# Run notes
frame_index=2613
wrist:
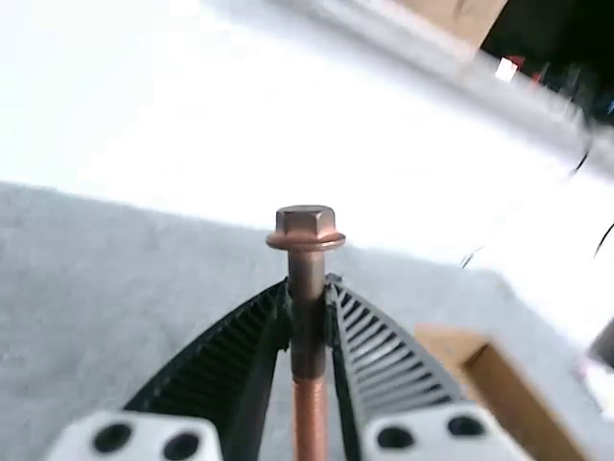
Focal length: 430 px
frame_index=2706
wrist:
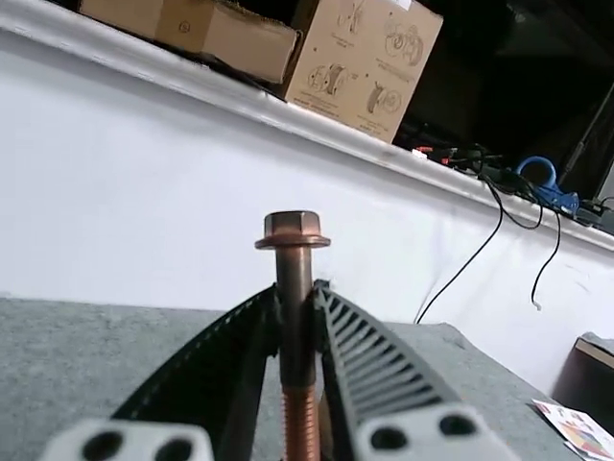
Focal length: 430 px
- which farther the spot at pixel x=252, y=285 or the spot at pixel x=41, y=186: spot at pixel x=252, y=285
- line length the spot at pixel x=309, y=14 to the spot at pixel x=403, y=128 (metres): 0.27
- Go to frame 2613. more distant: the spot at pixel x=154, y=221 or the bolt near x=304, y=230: spot at pixel x=154, y=221
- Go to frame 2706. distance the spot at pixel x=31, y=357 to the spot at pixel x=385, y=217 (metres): 0.46
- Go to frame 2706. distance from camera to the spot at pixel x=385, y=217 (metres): 0.63
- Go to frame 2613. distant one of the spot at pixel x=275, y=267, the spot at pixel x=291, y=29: spot at pixel x=275, y=267
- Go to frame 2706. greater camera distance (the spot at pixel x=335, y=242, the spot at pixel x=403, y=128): spot at pixel x=403, y=128
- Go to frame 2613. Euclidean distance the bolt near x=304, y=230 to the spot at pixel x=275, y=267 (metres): 0.38
